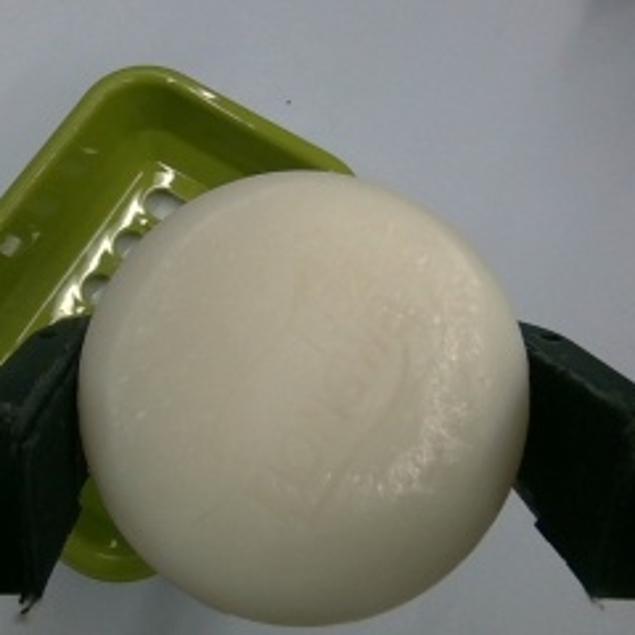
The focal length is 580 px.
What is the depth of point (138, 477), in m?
0.072
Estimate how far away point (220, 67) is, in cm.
22.1
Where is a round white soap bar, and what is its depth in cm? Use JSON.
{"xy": [305, 403], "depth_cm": 7.3}
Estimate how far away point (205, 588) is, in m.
0.071
